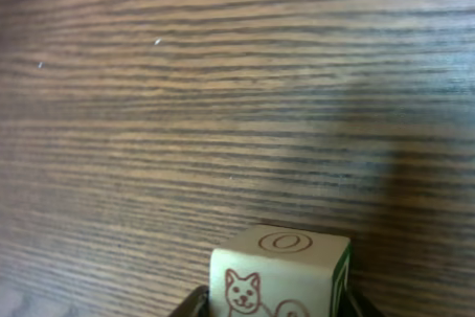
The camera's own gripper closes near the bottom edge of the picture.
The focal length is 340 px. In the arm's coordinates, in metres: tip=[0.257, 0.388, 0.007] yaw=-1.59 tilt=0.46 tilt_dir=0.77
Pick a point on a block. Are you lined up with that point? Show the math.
Block: pixel (280, 266)
Spot straight below the gripper: (275, 306)
Gap right in the image ≈ 0.006 m
Gap up in the image ≈ 0.017 m
Image right, in the arm's axes = (cos(yaw), sin(yaw)) = (cos(-1.59), sin(-1.59)) = (-0.019, -1.000)
Image up, in the arm's axes = (-sin(yaw), cos(yaw)) = (1.000, -0.019)
Move = gap right * image right + gap up * image up = 0.006 * (-0.019, -1.000) + 0.017 * (1.000, -0.019) = (0.017, -0.006) m
New position = tip + move = (0.257, 0.388) + (0.017, -0.006) = (0.274, 0.382) m
Distance to move = sqrt(0.017^2 + (-0.006)^2) = 0.018 m
Lined up (within 0.02 m)? 0.018 < 0.02, so yes
